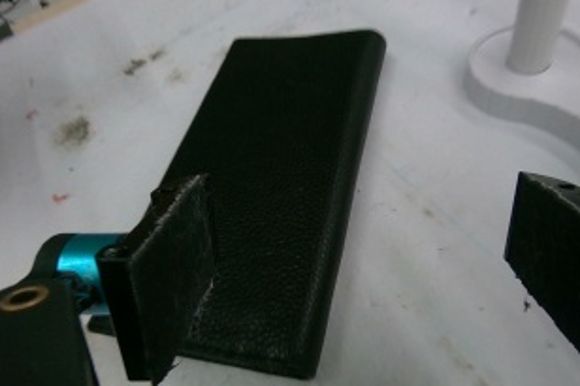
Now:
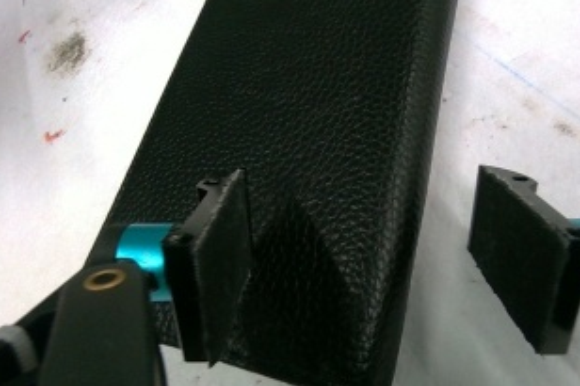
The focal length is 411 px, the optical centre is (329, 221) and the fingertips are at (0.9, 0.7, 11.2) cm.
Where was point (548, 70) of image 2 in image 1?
[421, 176]
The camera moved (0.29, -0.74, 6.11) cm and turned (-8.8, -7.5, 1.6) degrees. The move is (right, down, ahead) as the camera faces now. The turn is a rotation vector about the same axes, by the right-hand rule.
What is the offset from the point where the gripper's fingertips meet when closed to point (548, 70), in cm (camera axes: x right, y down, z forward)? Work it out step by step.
Match in image 1: (421, 176)
Lens distortion: small
Corrected for the turn = (421, 176) rotated by (8.8, 7.5, -1.6) degrees = (481, 104)
Parallax in x = 481 - 548 = -67 px
Pixels from centre = 481 - 329 = 152 px
Depth = (focal length * move right - pixels from centre * move ahead) / parallax = (411 * 0.29 - 152 * 6.11) / (-67) = (119.19 - 928.72) / (-67) = -809.53 / (-67) = 12.1 cm
Right of the camera = (x - centre x) * depth / focal length = (548 - 329) * 12.1 / 411 = 6.4 cm
Down from the camera = (y - centre y) * depth / focal length = (70 - 221) * 12.1 / 411 = -4.4 cm
Offset = (right, down, depth) - fingertips = (6.4, -4.4, 12.1) - (0.9, 0.7, 11.2) = (5.5, -5.1, 0.9) cm
Between the fingers? no
